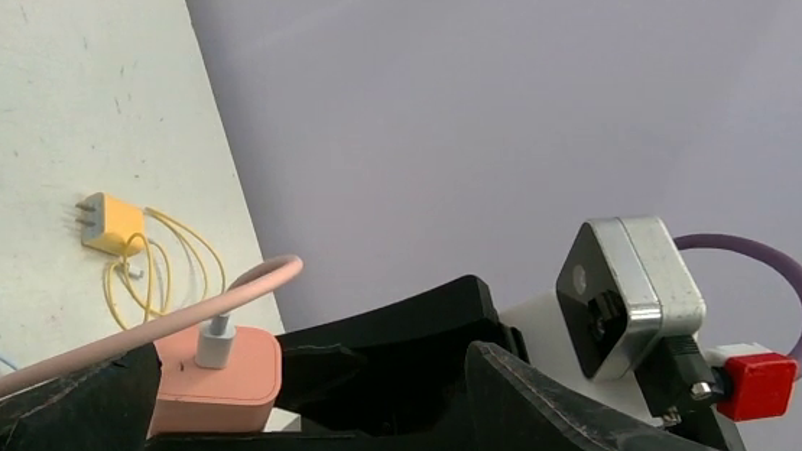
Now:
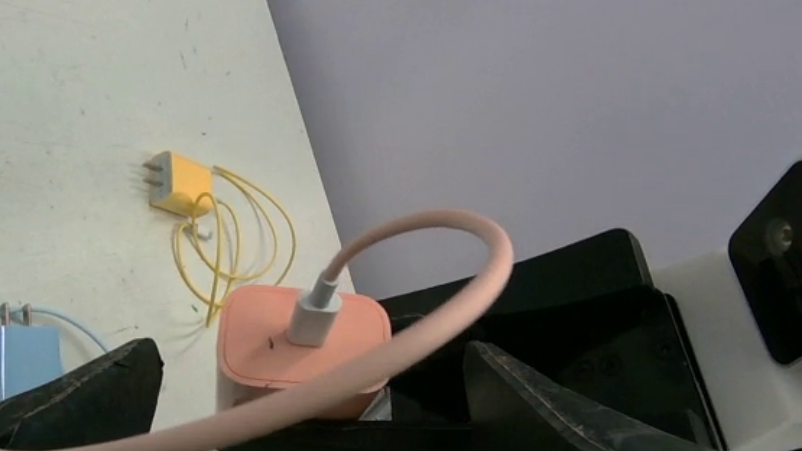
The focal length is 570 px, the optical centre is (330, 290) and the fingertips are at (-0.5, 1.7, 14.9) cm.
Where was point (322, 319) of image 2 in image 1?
[222, 345]
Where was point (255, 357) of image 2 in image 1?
[167, 377]
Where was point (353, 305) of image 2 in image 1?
[248, 334]
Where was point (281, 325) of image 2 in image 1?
[189, 351]
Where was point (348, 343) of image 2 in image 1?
[246, 366]
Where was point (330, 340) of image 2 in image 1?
[230, 363]
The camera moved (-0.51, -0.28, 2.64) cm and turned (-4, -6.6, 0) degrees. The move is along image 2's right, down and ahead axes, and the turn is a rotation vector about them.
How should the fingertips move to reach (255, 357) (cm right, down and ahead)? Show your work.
Same point in image 1: (167, 377)
Lens distortion: small
Corrected for the turn = (167, 377) rotated by (4, 6.6, 0) degrees = (237, 335)
Disparity in y = 335 - 357 = -22 px
Pixels from centre = 335 - 290 = 45 px
Depth = (focal length * move down - pixels from centre * move ahead) / disparity = (570 * (-0.28) - 45 * 2.64) / (-22) = (-159.6 - 118.8) / (-22) = -278.4 / (-22) = 12.7 cm
Right of the camera = (x - centre x) * depth / focal length = (255 - 330) * 12.7 / 570 = -1.7 cm
Down from the camera = (y - centre y) * depth / focal length = (357 - 290) * 12.7 / 570 = 1.5 cm
From the fingertips = (right, down, depth) - fingertips = (-1.7, 1.5, 12.7) - (-0.5, 1.7, 14.9) = (-1.2, -0.2, -2.2) cm
Between the fingers? no
